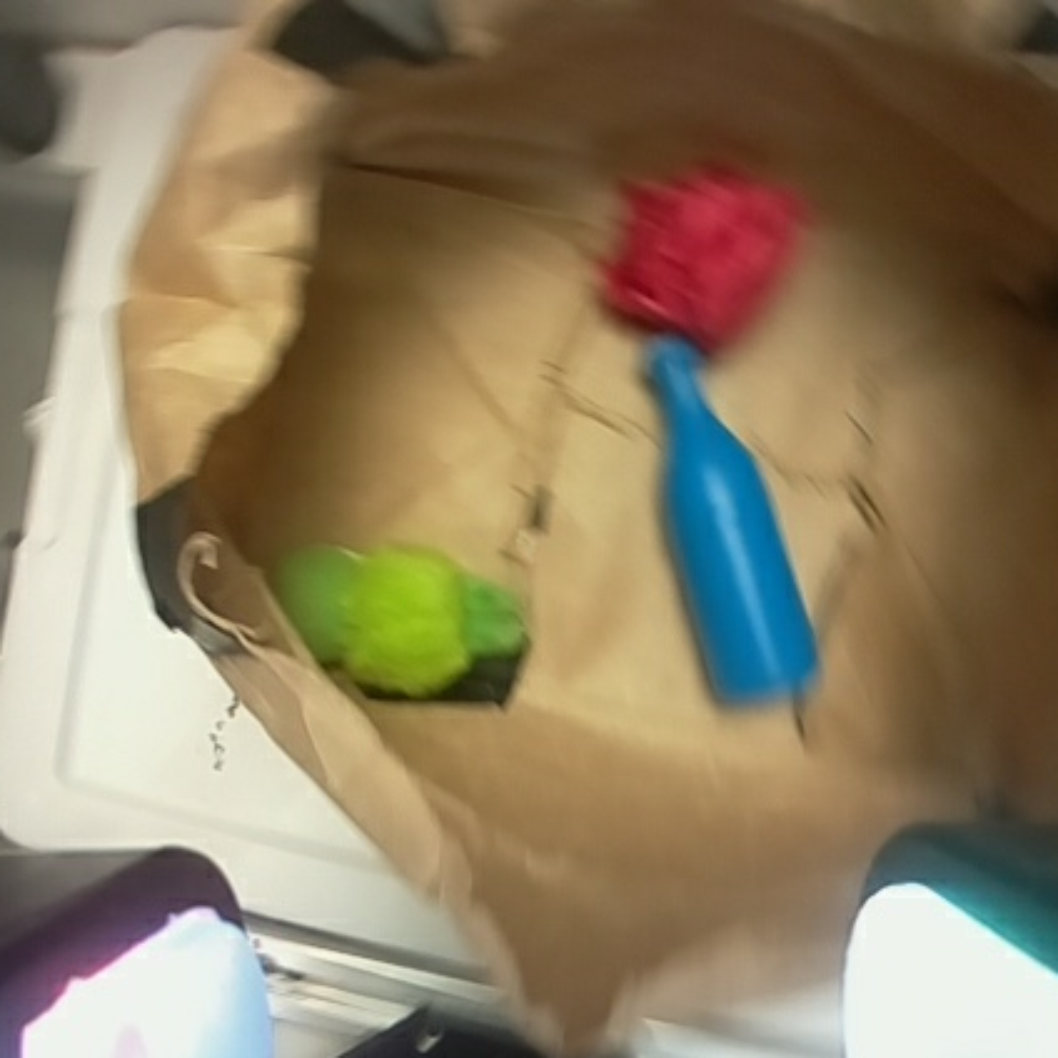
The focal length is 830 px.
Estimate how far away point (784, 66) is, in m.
0.222
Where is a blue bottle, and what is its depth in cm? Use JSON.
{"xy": [752, 622], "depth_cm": 24.4}
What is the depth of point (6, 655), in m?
0.288
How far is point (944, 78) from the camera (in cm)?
18.9
